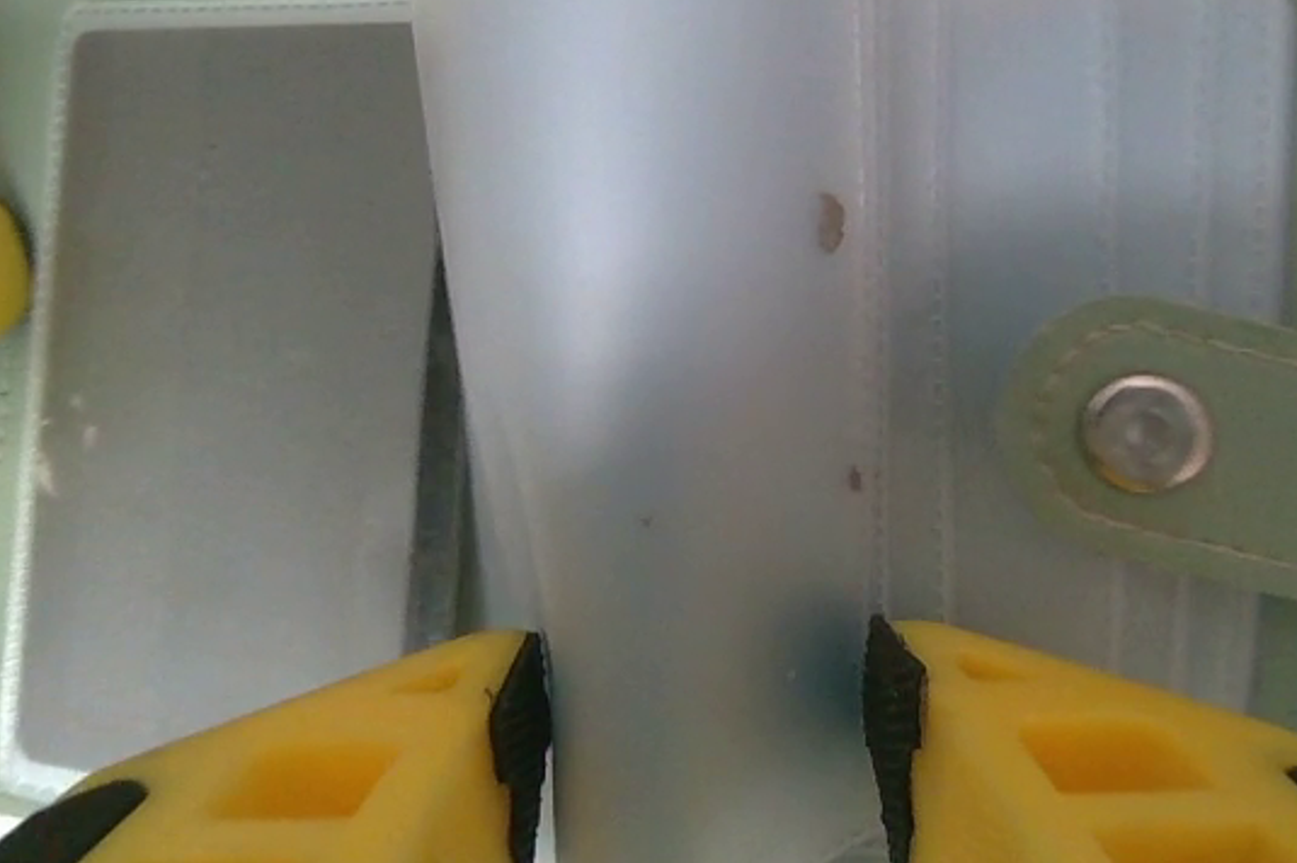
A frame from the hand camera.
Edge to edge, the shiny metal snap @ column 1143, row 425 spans 0.5 inches.
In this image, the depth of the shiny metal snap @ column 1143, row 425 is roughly 3.8 inches.
